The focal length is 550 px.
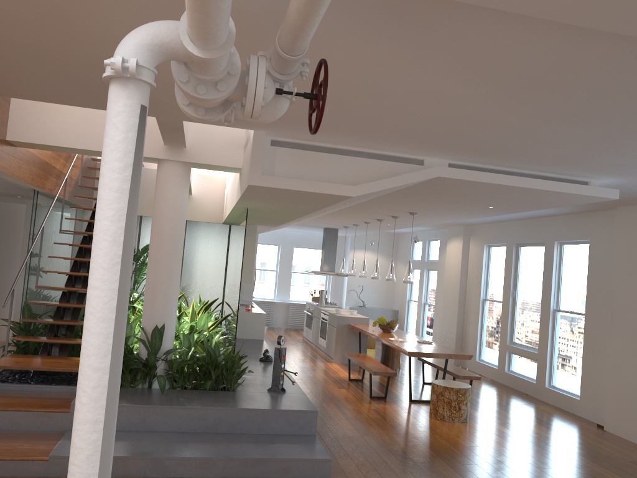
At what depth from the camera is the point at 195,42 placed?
1.43 m

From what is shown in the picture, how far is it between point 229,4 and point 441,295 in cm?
1098

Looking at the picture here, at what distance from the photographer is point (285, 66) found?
1995 mm

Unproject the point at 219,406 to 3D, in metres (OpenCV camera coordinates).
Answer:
(-0.87, 1.47, 4.84)

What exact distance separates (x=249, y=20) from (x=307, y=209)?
11.8ft

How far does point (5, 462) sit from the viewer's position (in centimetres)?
389

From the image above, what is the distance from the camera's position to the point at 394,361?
9653 millimetres

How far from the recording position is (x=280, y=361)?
18.2ft

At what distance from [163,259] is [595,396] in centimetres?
559

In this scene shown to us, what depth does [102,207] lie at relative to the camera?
144cm

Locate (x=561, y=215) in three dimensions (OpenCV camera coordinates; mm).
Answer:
(3536, -340, 8030)

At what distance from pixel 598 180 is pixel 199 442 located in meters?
4.31

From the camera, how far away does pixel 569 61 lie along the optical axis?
8.37 ft

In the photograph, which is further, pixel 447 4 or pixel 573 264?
pixel 573 264

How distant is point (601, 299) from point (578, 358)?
38.2 inches

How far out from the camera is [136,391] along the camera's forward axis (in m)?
5.11

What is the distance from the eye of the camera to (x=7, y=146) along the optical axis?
5.11m

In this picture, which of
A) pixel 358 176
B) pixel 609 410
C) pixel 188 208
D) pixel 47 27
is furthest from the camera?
pixel 188 208

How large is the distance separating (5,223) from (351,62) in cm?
835

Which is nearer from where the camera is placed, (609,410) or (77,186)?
(609,410)

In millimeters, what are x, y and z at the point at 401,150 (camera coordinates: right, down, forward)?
(705, -753, 4685)

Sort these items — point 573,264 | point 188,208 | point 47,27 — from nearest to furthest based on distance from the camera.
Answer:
point 47,27, point 573,264, point 188,208

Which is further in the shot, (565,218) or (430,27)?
(565,218)
